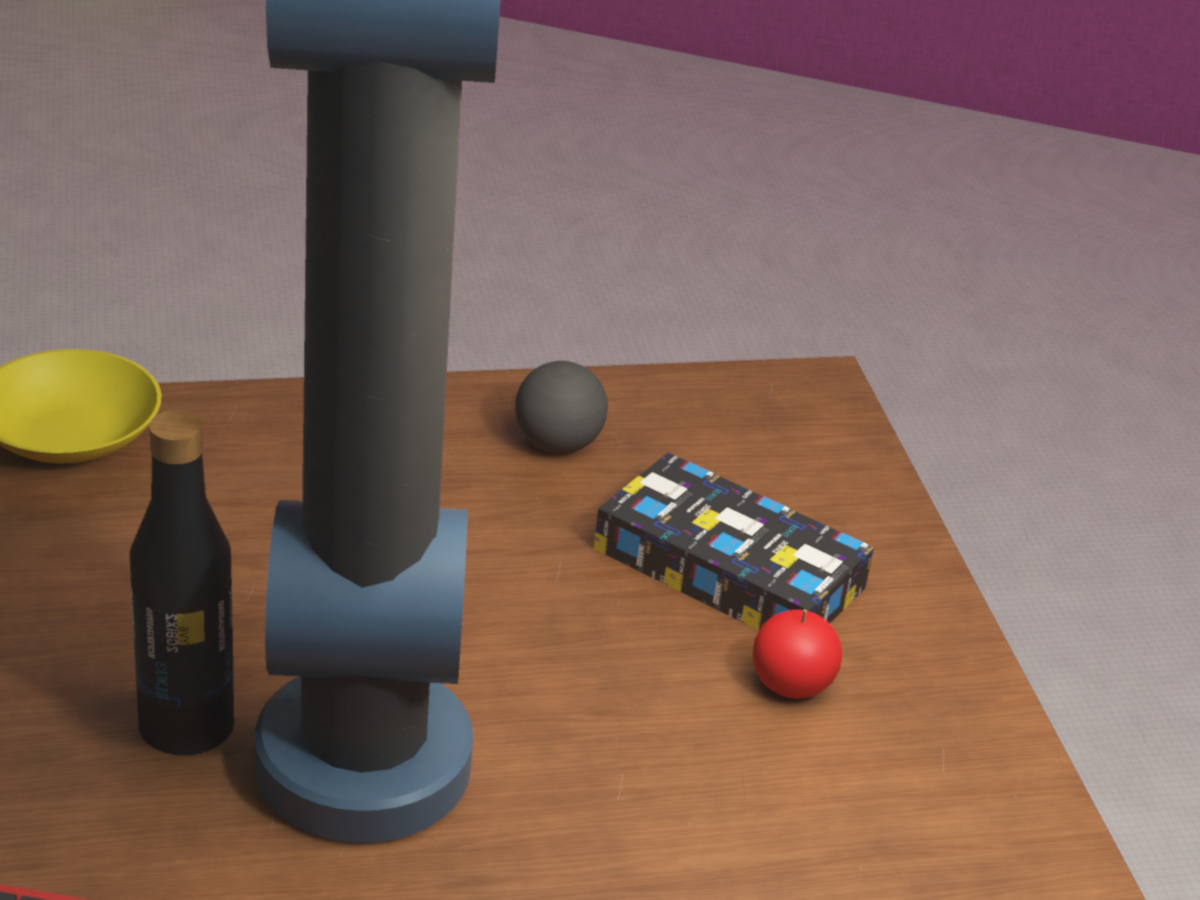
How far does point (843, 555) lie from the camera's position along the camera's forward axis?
149.5 cm

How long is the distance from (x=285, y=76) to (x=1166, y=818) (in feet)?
6.811

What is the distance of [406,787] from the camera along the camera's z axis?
127.7cm

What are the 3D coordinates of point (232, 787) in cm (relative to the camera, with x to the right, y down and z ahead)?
(-22.6, 20.8, 131.3)

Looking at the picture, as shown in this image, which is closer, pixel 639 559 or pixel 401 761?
pixel 401 761

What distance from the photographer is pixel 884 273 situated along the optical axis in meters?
3.334

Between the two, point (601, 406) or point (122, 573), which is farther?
point (601, 406)

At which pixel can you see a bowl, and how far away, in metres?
(74,404), 1.624 metres

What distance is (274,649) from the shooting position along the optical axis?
1.211 metres

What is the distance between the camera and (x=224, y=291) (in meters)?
3.124

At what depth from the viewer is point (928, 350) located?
124.31 inches

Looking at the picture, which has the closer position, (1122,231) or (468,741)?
(468,741)

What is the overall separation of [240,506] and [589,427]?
0.869 ft

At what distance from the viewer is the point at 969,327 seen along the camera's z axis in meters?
3.222

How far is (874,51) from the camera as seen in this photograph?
12.583 feet

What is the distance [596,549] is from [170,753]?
0.356 m

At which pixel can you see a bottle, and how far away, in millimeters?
(181,599), 1260 millimeters

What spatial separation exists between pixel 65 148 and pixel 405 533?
2.427m

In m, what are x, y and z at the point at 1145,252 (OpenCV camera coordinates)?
(0.886, -0.321, 3.462)
